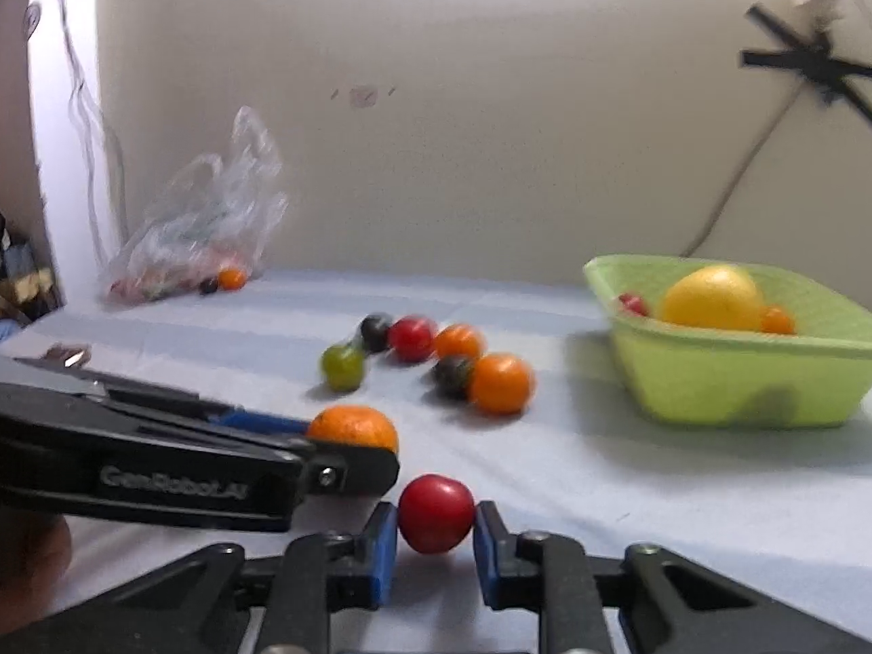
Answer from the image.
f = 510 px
Input: Report the depth value at the large yellow fruit at pixel (717, 296). No need to be exact.
Output: It's 9 inches away.
Input: Does the orange tomato at pixel (503, 382) fit in 0.5 inches of space side to side? Answer yes or no.
Output: No
Input: For this image, determine the depth of the red cherry tomato at pixel (435, 505). No need to be exact.
Output: That's 5 inches.
Input: At what distance from the camera does the light green basket appear? No need to be exact.
Output: About 8 inches from the camera.
